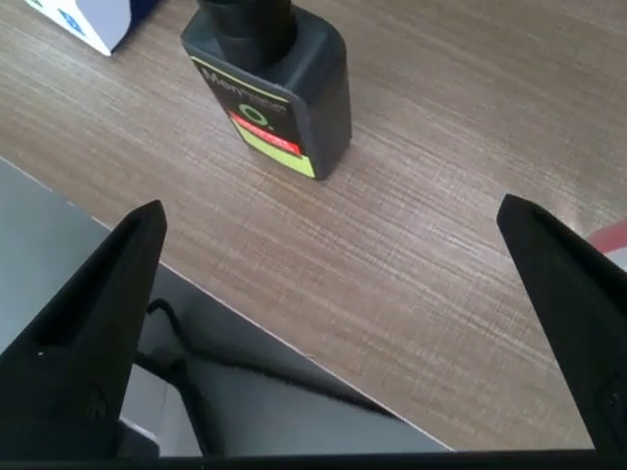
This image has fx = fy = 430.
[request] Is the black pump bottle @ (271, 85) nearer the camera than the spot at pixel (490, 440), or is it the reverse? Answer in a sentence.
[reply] The black pump bottle @ (271, 85) is closest.
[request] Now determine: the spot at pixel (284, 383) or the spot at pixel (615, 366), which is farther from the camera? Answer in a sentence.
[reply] The spot at pixel (284, 383), it's more distant.
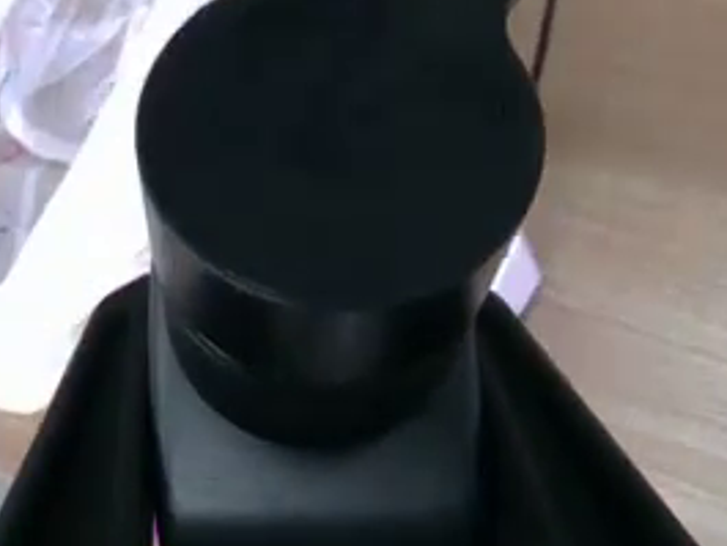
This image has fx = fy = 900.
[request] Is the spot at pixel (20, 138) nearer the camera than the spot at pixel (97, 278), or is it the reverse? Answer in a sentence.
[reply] The spot at pixel (97, 278) is closest.
